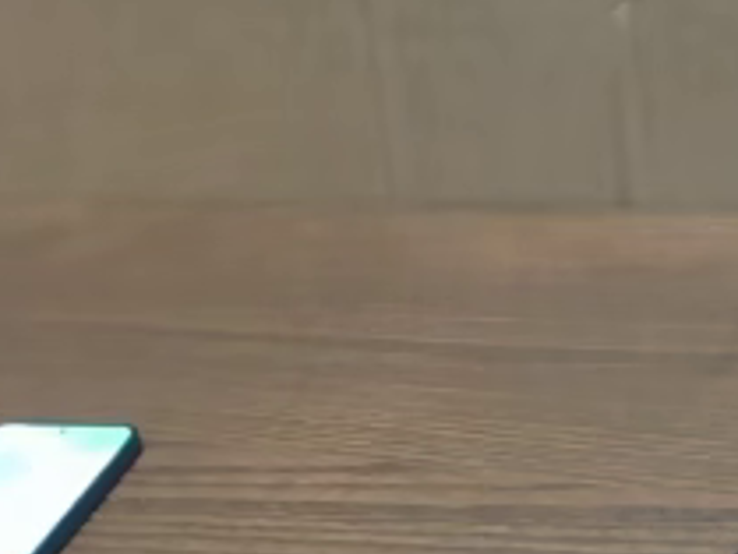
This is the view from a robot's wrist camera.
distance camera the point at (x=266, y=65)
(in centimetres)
70.2
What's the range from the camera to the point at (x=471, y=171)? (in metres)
0.672
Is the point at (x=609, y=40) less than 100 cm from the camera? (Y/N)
Y
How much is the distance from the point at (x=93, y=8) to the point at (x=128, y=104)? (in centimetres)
6.4
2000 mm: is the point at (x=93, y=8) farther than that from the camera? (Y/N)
N
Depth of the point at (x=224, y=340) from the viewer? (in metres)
0.582
